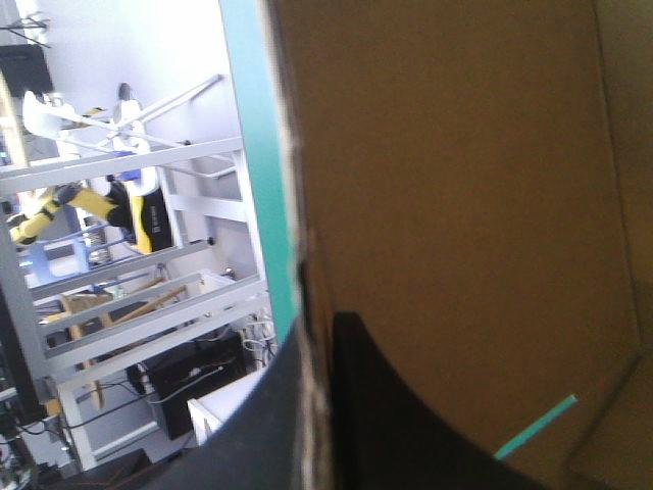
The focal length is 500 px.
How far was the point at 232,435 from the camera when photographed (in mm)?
71

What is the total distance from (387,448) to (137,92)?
3325 mm

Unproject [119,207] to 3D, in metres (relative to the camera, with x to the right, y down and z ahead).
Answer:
(-1.398, -0.084, 3.500)

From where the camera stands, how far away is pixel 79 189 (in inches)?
133.11

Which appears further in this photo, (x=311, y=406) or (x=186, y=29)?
(x=186, y=29)

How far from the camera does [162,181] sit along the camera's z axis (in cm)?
292.4

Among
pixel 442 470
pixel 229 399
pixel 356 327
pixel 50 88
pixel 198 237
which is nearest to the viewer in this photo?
pixel 442 470

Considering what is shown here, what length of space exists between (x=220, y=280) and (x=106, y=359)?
99.4cm

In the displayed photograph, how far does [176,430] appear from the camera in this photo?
84.70 inches

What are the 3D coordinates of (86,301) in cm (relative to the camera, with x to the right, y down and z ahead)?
(-147.6, 51.2, 317.8)

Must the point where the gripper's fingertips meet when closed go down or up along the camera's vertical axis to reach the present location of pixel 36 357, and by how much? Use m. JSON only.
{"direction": "down", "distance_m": 0.405}

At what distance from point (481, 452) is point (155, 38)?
296.3 centimetres

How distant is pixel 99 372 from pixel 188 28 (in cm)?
157.7

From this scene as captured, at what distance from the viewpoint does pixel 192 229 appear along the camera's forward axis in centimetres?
303.8

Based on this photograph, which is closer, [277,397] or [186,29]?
[277,397]

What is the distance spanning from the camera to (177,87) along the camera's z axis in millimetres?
2671

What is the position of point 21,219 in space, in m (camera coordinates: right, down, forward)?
(-1.882, 0.001, 3.193)

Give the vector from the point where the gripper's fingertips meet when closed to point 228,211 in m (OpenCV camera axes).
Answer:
(-0.470, -0.071, 2.375)

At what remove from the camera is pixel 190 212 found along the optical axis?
293.2cm

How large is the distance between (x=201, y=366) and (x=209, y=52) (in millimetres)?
1419

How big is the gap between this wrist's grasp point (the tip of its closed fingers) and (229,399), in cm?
167.0

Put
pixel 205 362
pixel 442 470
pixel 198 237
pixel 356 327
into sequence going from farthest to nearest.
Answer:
pixel 198 237, pixel 205 362, pixel 356 327, pixel 442 470

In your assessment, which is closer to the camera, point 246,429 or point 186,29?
point 246,429

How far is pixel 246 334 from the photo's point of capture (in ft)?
7.710

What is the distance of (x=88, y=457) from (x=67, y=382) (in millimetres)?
357

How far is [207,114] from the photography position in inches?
98.70

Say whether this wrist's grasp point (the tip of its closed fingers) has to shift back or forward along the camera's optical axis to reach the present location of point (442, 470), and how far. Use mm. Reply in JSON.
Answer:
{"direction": "back", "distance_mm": 59}
